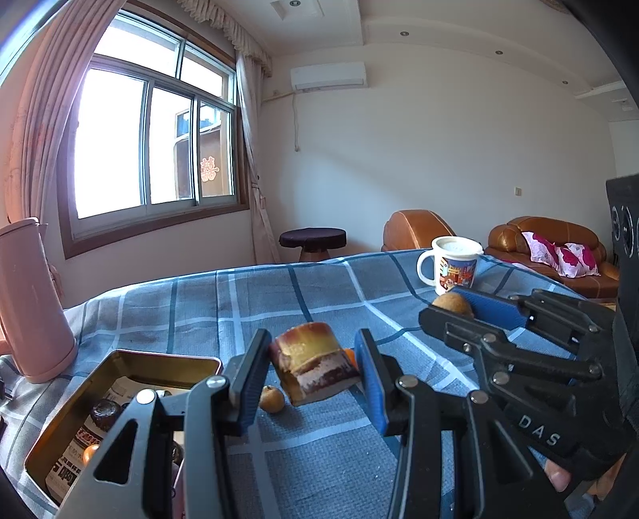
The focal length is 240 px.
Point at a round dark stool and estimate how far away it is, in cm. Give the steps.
Position in the image: (312, 239)
Opposite edges: (281, 245), (346, 244)
Apparent size = √((346 - 281)² + (245 - 244)²) = 65 px
Actual size ≈ 56.7 cm
Depth = focal length · actual size / apparent size = 240 · 56.7 / 65 = 209.4 cm
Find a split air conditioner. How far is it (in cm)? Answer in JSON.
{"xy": [328, 75], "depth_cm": 185.7}
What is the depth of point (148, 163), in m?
1.104
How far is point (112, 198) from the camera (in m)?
0.934
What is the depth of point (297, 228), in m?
2.567
